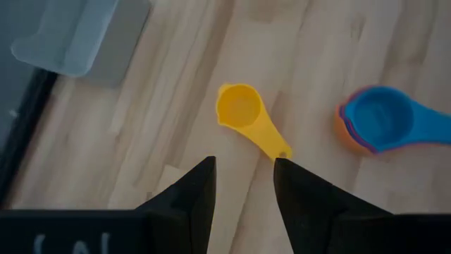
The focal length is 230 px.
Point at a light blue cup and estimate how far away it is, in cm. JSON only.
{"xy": [393, 123], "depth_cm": 28.5}
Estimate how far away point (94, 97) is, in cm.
39.3
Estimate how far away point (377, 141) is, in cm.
27.9
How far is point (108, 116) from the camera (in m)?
0.385
